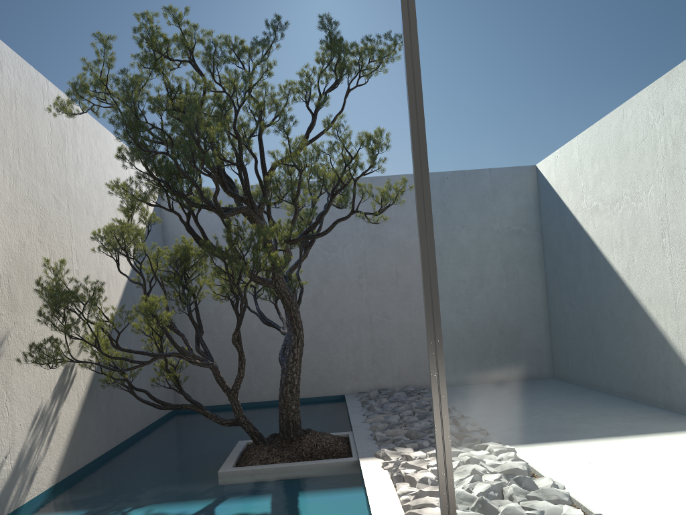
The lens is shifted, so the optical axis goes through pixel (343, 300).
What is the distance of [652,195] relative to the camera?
5.69 feet

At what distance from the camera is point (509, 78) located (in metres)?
1.73

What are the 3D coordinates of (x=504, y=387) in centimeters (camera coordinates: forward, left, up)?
(171, -47, -25)

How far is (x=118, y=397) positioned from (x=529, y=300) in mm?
4722

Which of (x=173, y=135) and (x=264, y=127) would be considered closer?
(x=264, y=127)

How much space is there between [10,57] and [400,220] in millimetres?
4726

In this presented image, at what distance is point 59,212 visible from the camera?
4564mm

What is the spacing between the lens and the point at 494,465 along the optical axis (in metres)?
1.71

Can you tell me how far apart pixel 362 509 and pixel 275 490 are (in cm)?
72

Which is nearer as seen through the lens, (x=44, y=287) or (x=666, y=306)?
(x=666, y=306)

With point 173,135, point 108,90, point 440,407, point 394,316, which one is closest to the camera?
point 440,407

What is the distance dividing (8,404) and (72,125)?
249 centimetres

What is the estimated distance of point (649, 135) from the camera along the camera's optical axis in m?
1.74

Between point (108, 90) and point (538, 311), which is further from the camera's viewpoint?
point (108, 90)

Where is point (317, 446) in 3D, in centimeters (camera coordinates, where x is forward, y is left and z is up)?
(449, 20, -111)

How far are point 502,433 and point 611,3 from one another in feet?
4.27

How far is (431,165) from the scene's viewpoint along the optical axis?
1719mm

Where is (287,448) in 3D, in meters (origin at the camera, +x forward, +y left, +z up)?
(4.46, 0.42, -1.11)

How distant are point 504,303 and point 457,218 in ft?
0.92

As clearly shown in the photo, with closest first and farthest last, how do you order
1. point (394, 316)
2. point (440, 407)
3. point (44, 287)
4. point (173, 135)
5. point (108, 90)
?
point (440, 407) → point (44, 287) → point (108, 90) → point (173, 135) → point (394, 316)

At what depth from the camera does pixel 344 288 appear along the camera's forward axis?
24.9ft

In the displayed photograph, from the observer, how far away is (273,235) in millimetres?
3886

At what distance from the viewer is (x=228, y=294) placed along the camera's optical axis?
4.22 m
